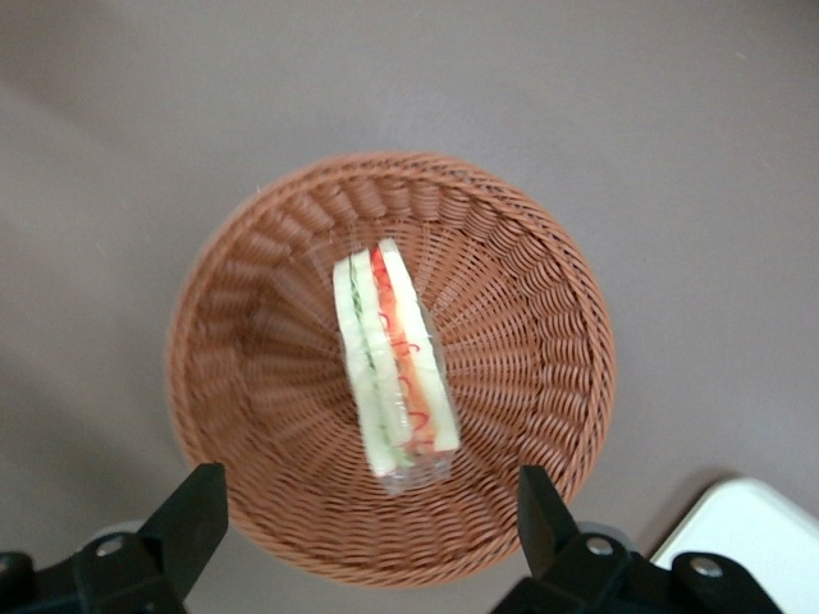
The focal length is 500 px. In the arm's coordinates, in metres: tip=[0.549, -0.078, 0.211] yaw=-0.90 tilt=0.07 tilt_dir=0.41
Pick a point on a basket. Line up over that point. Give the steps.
Basket: at (504, 282)
Where the gripper would land: (385, 393)
Offset right in the picture ≈ 0.083 m
Offset up in the picture ≈ 0.055 m
Picture right, in the arm's axes = (cos(yaw), sin(yaw)) = (cos(-0.90), sin(-0.90)) = (0.622, -0.783)
Picture up, in the arm's axes = (-sin(yaw), cos(yaw)) = (0.783, 0.622)
Move = offset right × picture right + offset up × picture up = 0.083 × (0.622, -0.783) + 0.055 × (0.783, 0.622) = (0.095, -0.031) m
Target = tip + move = (0.549, -0.078) + (0.095, -0.031) = (0.644, -0.109) m
Distance to move = √(0.095² + (-0.031)²) = 0.100 m
Lined up before the move (within 0.02 m)? 0.100 ≥ 0.02, so no
